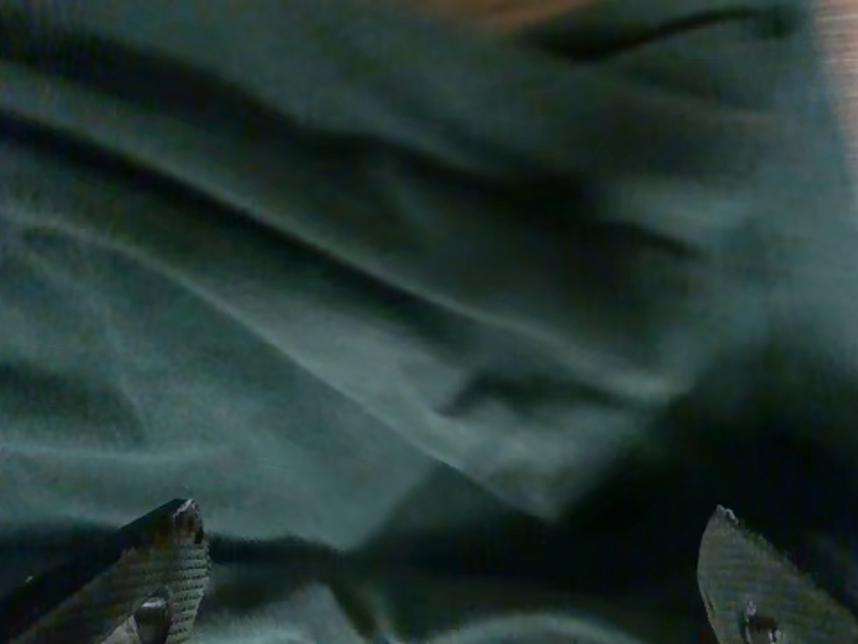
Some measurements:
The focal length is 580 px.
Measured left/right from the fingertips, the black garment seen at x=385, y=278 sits 1.6 cm left.
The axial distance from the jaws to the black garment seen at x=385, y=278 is 5.2 cm.
